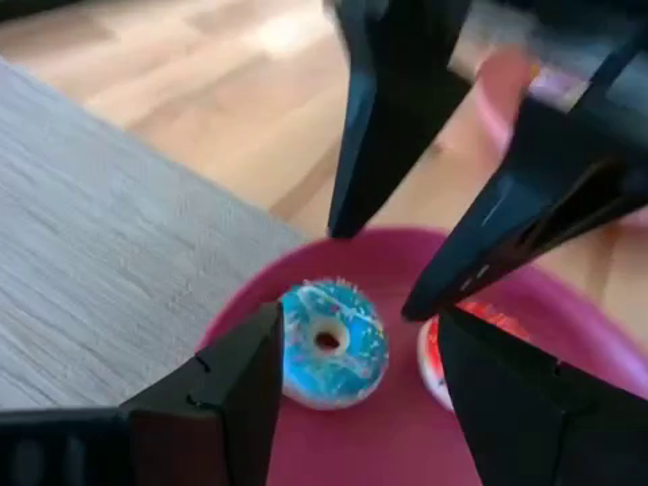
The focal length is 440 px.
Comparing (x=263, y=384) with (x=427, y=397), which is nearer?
(x=263, y=384)

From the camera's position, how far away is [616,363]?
0.192m

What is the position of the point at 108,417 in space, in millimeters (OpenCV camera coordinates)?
(-17, 14, 35)

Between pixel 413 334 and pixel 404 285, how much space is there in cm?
2.5

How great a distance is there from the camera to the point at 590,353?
0.651 ft

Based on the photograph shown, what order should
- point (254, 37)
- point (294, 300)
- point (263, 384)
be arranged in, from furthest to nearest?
point (254, 37) > point (294, 300) > point (263, 384)

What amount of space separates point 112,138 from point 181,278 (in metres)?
0.112

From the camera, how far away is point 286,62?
14.46 inches

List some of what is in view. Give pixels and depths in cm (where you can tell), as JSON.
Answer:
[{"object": "red donut", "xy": [432, 358]}, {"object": "blue donut", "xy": [331, 342], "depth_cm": 16.8}]

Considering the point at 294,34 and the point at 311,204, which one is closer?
the point at 311,204

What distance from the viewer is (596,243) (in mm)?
295

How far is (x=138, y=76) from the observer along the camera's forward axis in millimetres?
305

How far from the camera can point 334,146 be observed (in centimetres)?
30.4

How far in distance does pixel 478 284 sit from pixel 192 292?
12.8cm

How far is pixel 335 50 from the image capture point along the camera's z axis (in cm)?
40.1

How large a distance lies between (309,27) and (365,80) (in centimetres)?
31.6

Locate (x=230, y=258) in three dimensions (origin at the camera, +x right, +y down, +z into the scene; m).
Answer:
(-0.046, 0.008, 0.218)

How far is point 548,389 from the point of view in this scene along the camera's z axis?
2.57 inches
